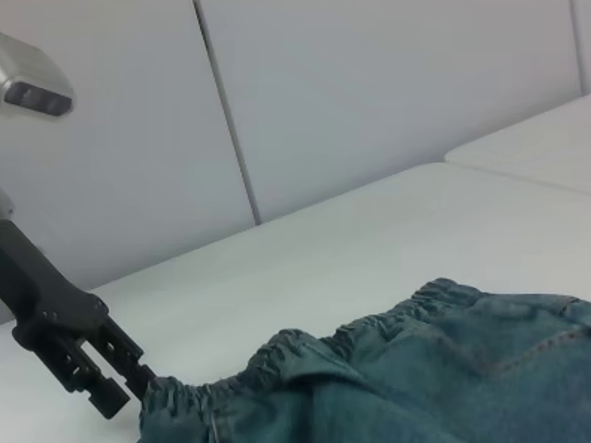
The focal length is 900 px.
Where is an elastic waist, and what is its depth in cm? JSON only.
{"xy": [273, 366], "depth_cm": 58.0}
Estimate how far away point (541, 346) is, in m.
0.533
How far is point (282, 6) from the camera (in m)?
0.833
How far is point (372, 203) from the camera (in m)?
0.875
